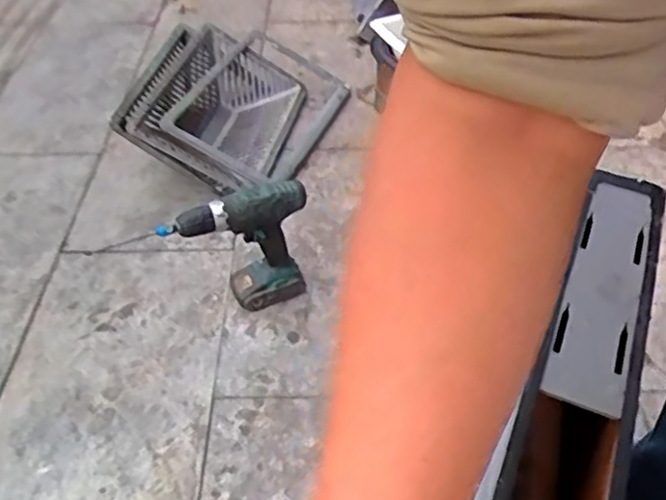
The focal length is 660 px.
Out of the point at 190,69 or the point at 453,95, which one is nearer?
the point at 453,95

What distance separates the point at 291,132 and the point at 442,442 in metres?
1.267

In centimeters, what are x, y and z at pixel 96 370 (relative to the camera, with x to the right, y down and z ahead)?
(-37.6, 19.1, 103.9)

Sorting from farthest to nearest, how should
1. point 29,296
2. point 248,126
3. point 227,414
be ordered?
point 248,126, point 29,296, point 227,414

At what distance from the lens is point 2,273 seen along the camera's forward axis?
131.6 centimetres

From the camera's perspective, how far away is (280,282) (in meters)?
1.082

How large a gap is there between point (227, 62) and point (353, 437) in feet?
4.808

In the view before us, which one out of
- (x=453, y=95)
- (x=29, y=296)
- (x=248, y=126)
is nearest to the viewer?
(x=453, y=95)

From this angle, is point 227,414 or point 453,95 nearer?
point 453,95

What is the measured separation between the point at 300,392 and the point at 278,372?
0.159 ft

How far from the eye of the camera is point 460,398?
240 millimetres

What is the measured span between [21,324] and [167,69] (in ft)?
2.319

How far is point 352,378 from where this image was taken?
25.1 centimetres

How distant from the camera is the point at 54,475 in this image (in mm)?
903

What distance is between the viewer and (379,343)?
24.0 cm

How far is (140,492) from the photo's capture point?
87.0 cm

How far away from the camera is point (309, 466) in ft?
2.863

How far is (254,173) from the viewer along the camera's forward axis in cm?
134.7

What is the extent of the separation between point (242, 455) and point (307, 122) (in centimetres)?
82.7

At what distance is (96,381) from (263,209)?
38.0 centimetres

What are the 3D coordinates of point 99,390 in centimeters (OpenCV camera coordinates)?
(-35.9, 21.7, 101.1)

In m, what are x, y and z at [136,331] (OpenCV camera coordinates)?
(-0.326, 0.135, 1.088)

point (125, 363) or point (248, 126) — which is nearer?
point (125, 363)
